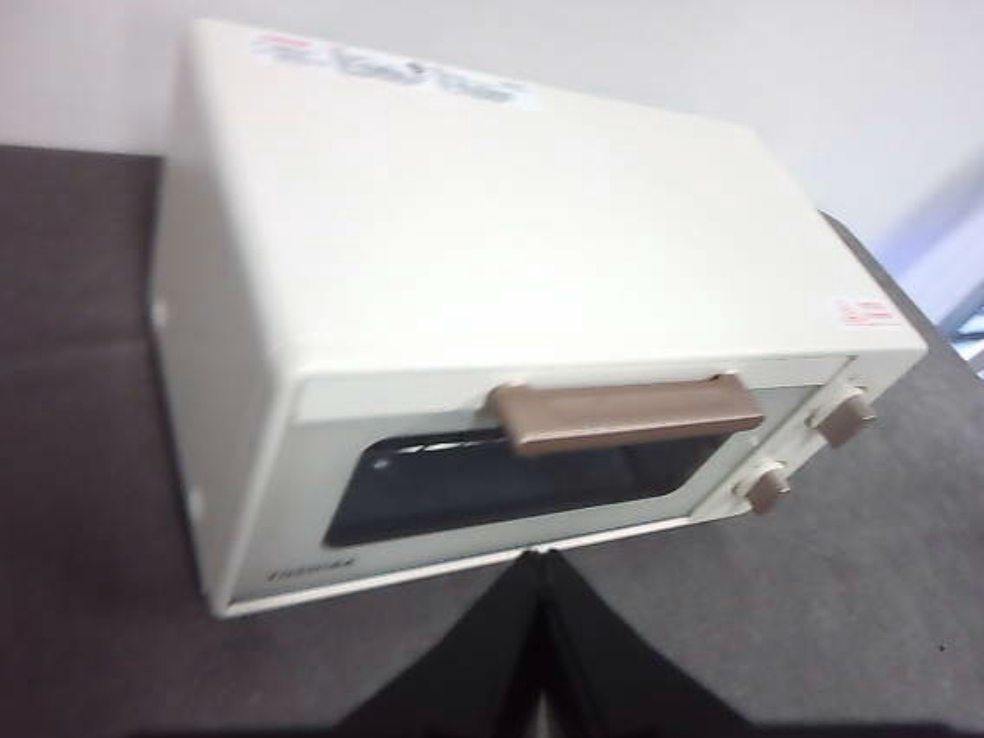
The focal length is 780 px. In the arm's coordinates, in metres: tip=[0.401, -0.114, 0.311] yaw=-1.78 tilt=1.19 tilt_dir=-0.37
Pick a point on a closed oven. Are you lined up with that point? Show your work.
Closed oven: pixel (494, 260)
Spot straight below the gripper: below the picture
Gap right in the picture ≈ 0.008 m
Gap up in the picture ≈ 0.210 m
Picture right, in the arm's axes = (cos(yaw), sin(yaw)) = (cos(-1.78), sin(-1.78)) = (-0.208, -0.978)
Picture up, in the arm's axes = (-sin(yaw), cos(yaw)) = (0.978, -0.208)
Move = gap right × picture right + gap up × picture up = 0.008 × (-0.208, -0.978) + 0.210 × (0.978, -0.208) = (0.204, -0.052) m
Target = tip + move = (0.401, -0.114) + (0.204, -0.052) = (0.605, -0.166) m
Length of the move = √(0.204² + (-0.052)²) = 0.211 m
Lined up (within 0.02 m)? 0.211 ≥ 0.02, so no
